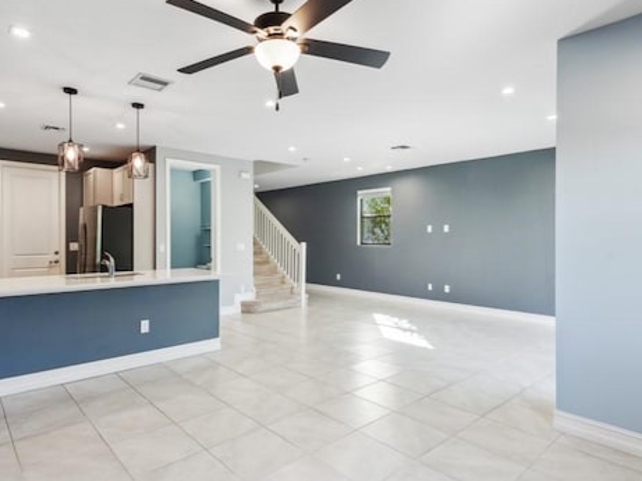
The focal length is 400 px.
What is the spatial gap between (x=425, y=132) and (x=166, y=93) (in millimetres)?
3327

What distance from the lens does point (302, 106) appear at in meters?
4.25

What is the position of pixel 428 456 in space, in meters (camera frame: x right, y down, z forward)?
(0.64, 1.31, 2.50)

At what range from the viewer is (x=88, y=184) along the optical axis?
6244 millimetres

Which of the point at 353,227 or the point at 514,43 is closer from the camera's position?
the point at 514,43

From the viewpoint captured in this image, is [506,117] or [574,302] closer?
[574,302]

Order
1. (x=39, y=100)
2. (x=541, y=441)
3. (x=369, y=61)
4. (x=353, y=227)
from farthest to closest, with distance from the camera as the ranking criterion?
1. (x=353, y=227)
2. (x=39, y=100)
3. (x=541, y=441)
4. (x=369, y=61)

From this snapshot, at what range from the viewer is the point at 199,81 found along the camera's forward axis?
349 centimetres

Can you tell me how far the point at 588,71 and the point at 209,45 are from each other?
2592mm

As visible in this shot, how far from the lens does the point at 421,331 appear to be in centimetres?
583

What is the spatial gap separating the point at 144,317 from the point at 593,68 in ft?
13.9

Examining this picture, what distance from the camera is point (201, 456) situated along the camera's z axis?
236 centimetres

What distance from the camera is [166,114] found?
173 inches

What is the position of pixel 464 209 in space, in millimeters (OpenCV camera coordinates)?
(2565, -570, 7485)

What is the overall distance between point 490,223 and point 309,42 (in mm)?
5856

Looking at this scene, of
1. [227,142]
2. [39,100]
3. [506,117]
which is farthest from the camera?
[227,142]

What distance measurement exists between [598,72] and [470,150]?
12.8 ft

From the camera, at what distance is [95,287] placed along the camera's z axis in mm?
3484

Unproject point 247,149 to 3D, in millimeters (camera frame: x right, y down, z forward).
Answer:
(-1193, -1450, 6259)

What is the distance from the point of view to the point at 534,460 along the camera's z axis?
8.25ft

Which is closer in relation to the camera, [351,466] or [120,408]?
[351,466]

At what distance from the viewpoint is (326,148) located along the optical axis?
20.5ft

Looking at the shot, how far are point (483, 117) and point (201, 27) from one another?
347 centimetres
